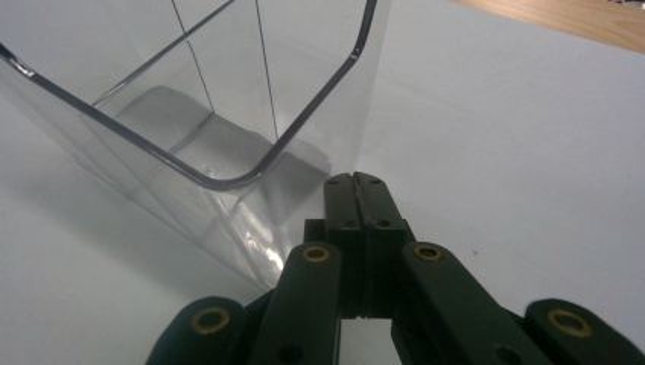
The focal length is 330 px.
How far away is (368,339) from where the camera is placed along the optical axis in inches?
5.00

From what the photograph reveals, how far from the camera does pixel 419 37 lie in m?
0.218

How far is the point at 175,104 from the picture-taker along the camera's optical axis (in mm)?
192

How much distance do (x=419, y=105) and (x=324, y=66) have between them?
64 mm

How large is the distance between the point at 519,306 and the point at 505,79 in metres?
0.136

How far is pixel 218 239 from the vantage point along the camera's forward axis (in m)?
0.137

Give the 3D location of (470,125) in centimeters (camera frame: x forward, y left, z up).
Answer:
(18.3, -8.3, 3.1)

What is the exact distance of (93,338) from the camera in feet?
0.409

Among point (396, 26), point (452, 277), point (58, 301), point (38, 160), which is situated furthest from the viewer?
point (396, 26)

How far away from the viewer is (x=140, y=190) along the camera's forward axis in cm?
14.9

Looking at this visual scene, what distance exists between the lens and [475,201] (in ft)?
0.521

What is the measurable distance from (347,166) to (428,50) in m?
0.105

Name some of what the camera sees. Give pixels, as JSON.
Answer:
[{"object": "clear organizer", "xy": [228, 114]}]

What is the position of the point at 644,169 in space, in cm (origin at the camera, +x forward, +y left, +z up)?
(17.2, -16.9, 0.7)

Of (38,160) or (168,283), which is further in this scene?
(38,160)

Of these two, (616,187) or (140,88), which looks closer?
(616,187)

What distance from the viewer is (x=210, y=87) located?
7.76 inches

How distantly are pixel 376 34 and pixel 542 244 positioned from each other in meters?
0.158
